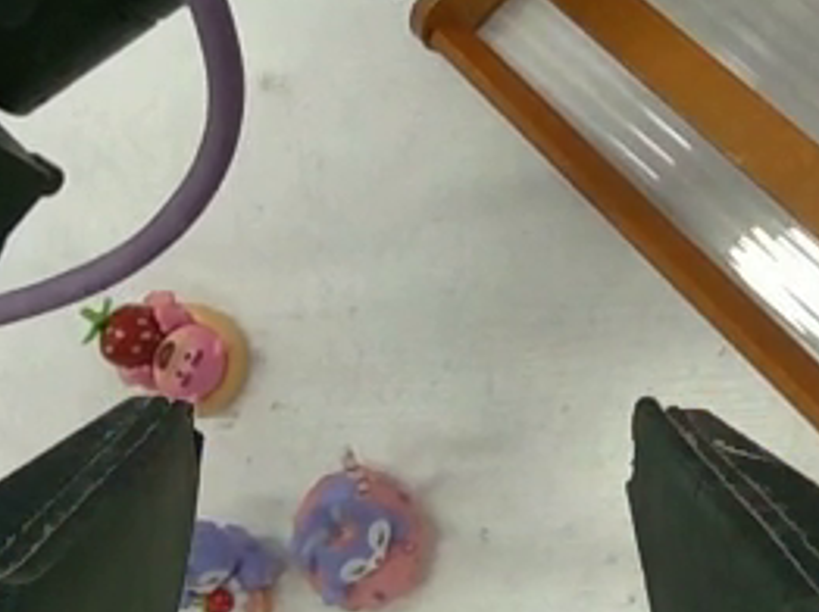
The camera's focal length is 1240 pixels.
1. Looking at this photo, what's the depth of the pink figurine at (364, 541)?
0.501 meters
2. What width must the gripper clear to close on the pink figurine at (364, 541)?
0.053 meters
